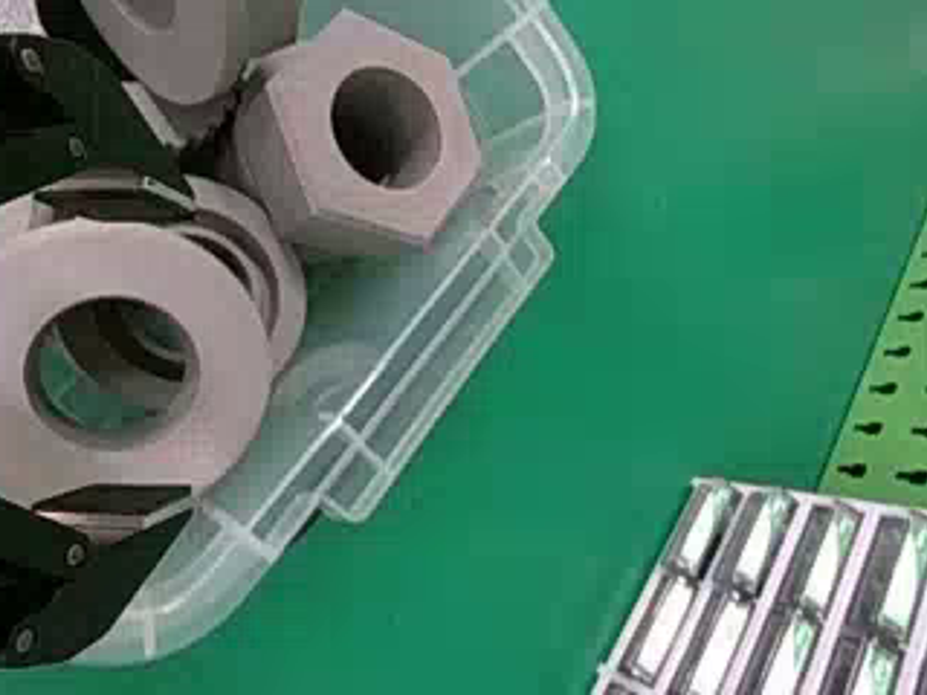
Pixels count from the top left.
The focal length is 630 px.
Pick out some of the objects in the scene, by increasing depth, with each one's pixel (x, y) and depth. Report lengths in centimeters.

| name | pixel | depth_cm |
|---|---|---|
| clear plastic bin | [389, 343] | 21.7 |
| gray hexagonal nut | [357, 137] | 30.6 |

